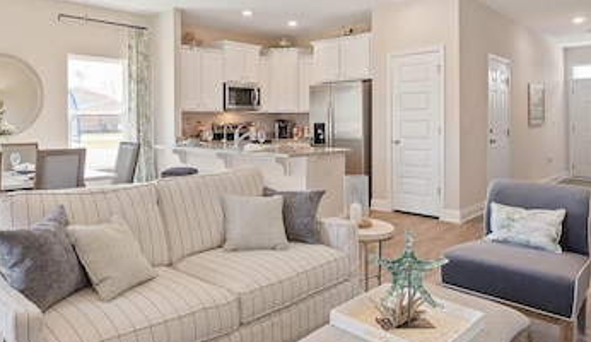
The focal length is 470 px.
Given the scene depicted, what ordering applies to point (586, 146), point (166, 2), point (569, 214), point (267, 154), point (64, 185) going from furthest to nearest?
1. point (586, 146)
2. point (166, 2)
3. point (267, 154)
4. point (64, 185)
5. point (569, 214)

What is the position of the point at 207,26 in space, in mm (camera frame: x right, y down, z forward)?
(-1411, -2247, 7231)

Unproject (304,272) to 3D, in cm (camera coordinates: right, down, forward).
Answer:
(3, 53, 246)

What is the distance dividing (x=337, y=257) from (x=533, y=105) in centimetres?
715

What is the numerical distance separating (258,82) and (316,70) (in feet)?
3.09

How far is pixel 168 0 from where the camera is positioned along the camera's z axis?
5638 mm

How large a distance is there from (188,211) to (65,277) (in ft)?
3.00

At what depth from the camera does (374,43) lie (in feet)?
21.8

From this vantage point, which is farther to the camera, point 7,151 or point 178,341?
point 7,151

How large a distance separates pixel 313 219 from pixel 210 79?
461 centimetres

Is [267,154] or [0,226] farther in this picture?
[267,154]

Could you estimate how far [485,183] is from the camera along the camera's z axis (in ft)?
22.4

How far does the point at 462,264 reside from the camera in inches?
112

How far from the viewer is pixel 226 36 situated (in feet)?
25.0

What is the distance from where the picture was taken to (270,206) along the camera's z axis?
2790 millimetres

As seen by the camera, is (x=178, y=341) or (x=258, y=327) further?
(x=258, y=327)

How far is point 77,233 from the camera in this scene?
194 centimetres

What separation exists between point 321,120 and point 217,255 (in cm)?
483

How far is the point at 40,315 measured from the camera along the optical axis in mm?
1429

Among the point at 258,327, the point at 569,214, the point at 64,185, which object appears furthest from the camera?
the point at 64,185

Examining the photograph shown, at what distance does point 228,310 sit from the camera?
6.67 ft

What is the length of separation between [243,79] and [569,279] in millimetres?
5675

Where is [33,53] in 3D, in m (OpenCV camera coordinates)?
(-3.08, -1.38, 5.08)
